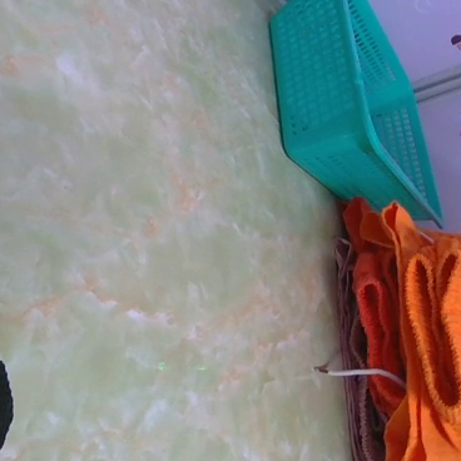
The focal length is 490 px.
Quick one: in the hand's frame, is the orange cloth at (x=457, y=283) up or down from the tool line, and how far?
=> 0.217 meters down
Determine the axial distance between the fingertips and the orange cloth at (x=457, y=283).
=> 0.298 meters
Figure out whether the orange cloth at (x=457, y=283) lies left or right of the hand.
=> right
